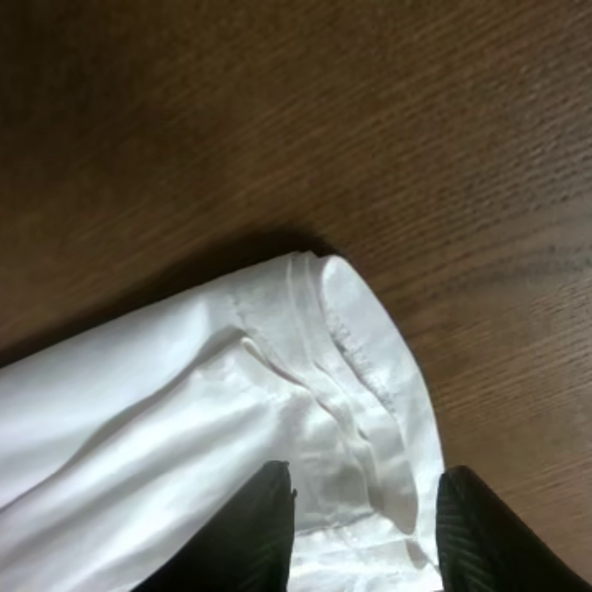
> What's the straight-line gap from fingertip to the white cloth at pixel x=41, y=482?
approximately 0.159 m
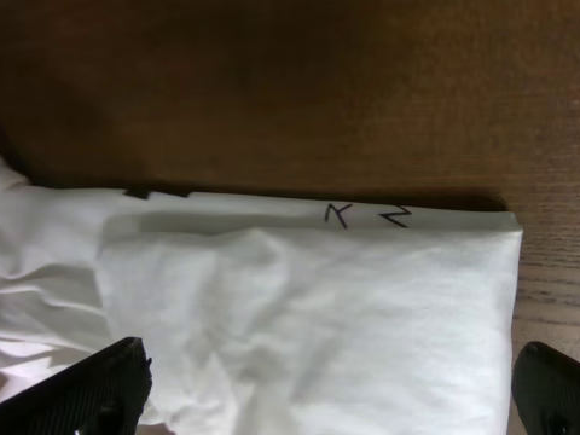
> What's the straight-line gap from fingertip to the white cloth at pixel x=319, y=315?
approximately 0.094 m
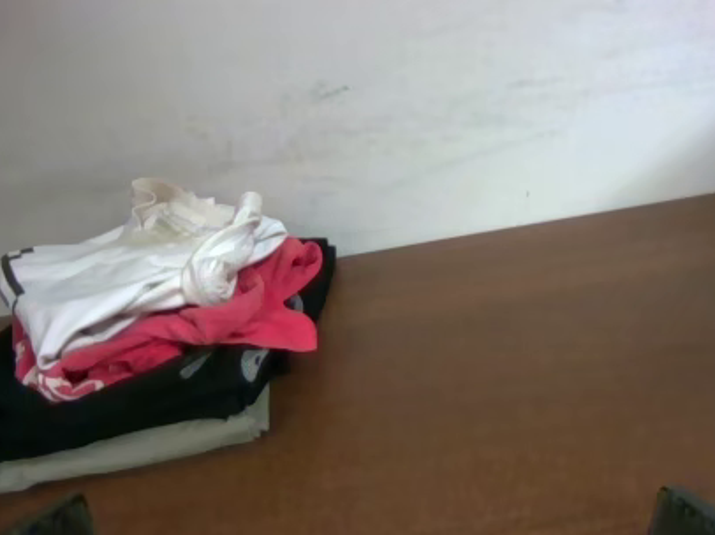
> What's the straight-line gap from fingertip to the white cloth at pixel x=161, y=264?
approximately 0.338 m
